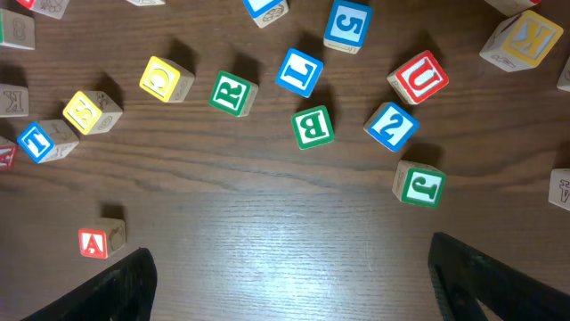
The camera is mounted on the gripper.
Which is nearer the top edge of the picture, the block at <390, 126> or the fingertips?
the block at <390, 126>

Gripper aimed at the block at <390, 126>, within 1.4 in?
no

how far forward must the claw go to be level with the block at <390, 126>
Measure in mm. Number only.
148

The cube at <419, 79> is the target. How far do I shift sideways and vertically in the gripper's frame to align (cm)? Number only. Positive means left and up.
(-10.4, 3.5)

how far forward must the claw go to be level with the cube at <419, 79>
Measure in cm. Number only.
15.4

